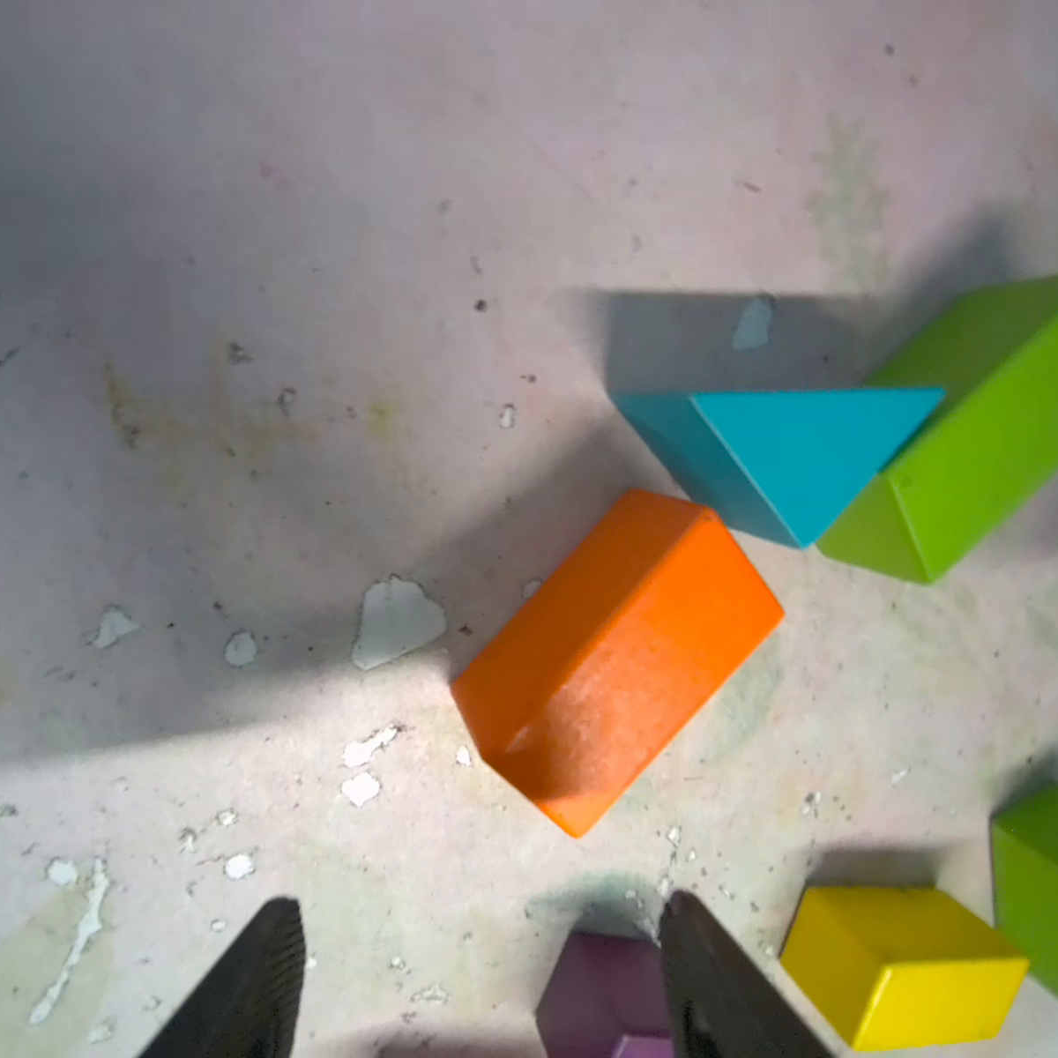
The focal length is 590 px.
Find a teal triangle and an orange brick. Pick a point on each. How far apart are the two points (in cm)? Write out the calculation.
Teal triangle: at (805, 448), depth ≈ 10.5 cm
Orange brick: at (614, 659), depth ≈ 10.6 cm
Gap across the image ≈ 4.9 cm
Depth gap = 10.6 − 10.5 = 0.1 cm
Distance = √(gap across the image² + depth gap²) = √(4.9² + 0.1²) = 4.9 cm
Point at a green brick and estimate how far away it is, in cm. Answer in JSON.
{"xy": [998, 412], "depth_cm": 11.3}
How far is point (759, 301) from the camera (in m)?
0.127
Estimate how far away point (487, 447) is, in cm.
11.9
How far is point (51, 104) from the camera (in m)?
0.090
